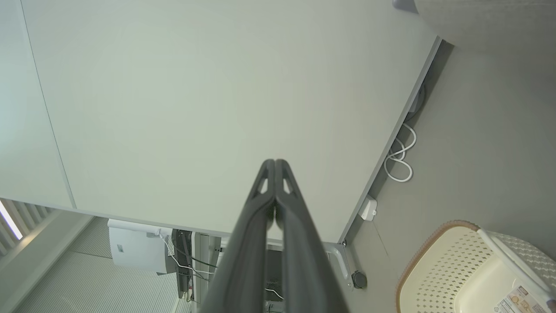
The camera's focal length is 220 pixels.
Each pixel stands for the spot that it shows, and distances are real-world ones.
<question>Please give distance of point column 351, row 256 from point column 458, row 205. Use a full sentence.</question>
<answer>Measured in 3D, the distance from point column 351, row 256 to point column 458, row 205 is 0.598 m.</answer>
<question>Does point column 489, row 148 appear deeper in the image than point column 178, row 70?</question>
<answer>no</answer>
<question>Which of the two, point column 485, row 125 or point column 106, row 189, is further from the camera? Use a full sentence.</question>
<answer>Comparing point column 106, row 189 and point column 485, row 125, the more distant object is point column 106, row 189.</answer>
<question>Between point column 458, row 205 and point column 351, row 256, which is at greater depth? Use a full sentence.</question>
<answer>Depth comparison of point column 458, row 205 and point column 351, row 256: the farther is point column 351, row 256.</answer>
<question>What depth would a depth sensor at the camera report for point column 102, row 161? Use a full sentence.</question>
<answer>The camera is separated from point column 102, row 161 by 0.764 m.</answer>
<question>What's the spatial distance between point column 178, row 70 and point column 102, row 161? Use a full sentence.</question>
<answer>The distance of point column 178, row 70 from point column 102, row 161 is about 0.473 m.</answer>
